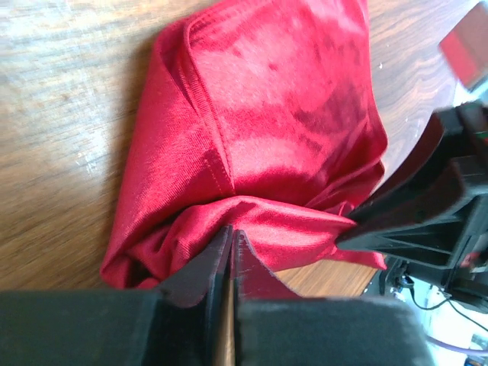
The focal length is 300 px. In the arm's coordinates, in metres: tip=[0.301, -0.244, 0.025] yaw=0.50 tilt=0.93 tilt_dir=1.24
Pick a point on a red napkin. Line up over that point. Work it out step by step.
Red napkin: at (260, 137)
Where the gripper would land: (211, 224)
Gap right in the picture ≈ 0.036 m
Gap up in the picture ≈ 0.044 m
Picture right, in the arm's axes = (cos(yaw), sin(yaw)) = (cos(0.50), sin(0.50)) = (0.878, 0.479)
Picture up, in the arm's axes = (-sin(yaw), cos(yaw)) = (-0.479, 0.878)
Move = gap right × picture right + gap up × picture up = 0.036 × (0.878, 0.479) + 0.044 × (-0.479, 0.878) = (0.011, 0.056) m
Goal = tip + move = (0.301, -0.244) + (0.011, 0.056) = (0.312, -0.188) m
Distance to move = √(0.011² + 0.056²) = 0.057 m
Already lined up (within 0.02 m)? 0.057 ≥ 0.02, so no
